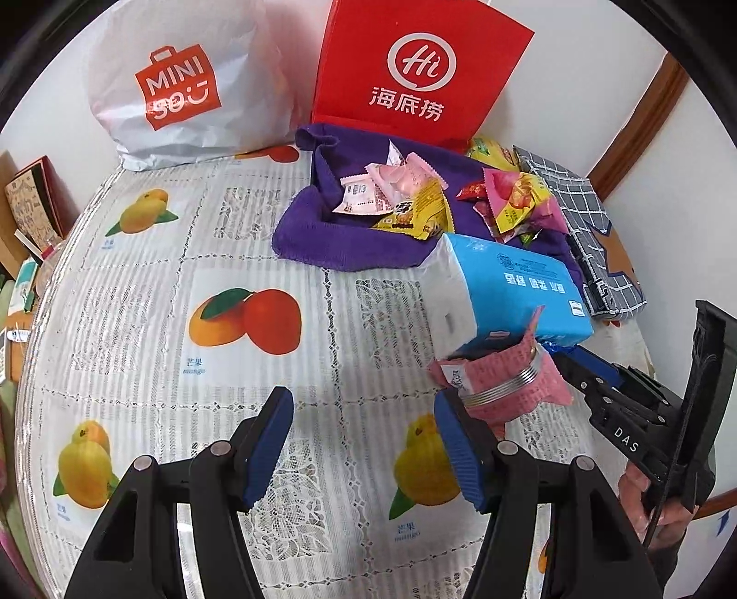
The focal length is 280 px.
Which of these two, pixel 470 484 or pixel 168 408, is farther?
pixel 168 408

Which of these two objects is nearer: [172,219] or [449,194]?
[172,219]

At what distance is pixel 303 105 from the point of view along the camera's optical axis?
0.992ft

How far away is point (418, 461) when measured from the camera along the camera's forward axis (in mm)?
168

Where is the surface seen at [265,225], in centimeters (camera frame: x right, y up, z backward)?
(-8.9, 8.6, -23.5)

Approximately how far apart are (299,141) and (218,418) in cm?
31.8

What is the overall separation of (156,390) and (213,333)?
5.8cm

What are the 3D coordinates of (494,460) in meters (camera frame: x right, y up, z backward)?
(0.038, -0.041, -0.069)

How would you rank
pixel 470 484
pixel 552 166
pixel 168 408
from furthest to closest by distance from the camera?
pixel 552 166 > pixel 168 408 > pixel 470 484

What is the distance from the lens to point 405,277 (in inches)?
9.53

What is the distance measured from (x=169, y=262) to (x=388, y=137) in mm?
300

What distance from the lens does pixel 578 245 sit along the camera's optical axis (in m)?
0.308

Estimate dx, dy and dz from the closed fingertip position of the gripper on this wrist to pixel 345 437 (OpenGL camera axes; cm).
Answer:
(-1.1, -3.9, -3.6)

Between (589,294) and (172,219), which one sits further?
(589,294)

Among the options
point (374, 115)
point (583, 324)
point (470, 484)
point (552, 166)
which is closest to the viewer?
point (470, 484)

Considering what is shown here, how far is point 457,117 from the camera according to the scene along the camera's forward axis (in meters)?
0.291

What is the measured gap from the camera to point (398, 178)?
24.1 cm

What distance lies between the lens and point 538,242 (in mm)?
326

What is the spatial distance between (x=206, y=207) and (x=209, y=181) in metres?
0.047

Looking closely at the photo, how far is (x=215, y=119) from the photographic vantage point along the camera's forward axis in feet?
0.715

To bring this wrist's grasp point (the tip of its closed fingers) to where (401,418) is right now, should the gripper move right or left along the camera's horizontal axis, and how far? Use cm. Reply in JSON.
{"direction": "right", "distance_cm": 2.6}

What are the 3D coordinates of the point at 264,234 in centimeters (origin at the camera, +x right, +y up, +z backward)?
(-8.7, 7.5, -22.9)

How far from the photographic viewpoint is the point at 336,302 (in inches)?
8.41

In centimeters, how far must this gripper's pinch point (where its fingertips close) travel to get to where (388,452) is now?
6.5

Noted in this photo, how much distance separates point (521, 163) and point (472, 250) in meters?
0.347

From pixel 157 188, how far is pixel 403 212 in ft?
0.880

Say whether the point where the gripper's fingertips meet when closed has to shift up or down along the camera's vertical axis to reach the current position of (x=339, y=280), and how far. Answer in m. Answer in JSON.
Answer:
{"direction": "up", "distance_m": 0.067}
